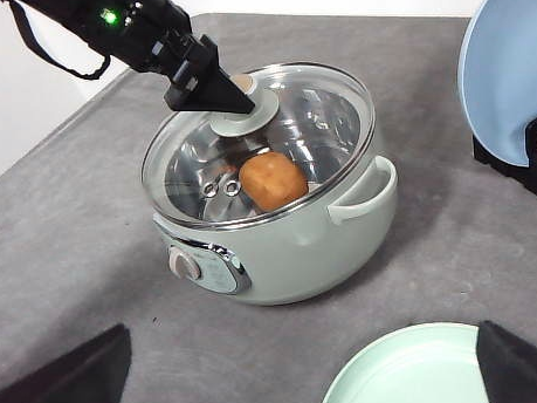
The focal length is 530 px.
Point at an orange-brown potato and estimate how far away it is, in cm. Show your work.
Pixel: (273, 179)
Opposite edges: (245, 192), (298, 166)
Apparent size = √((298 − 245)² + (192 − 166)²) = 59 px
Physical size ≈ 6.2 cm
Depth = focal length × physical size ÷ apparent size = 530 × 6.2 ÷ 59 = 55.7 cm
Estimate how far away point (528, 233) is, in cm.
51.9
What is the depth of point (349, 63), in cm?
82.2
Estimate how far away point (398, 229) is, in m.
0.570
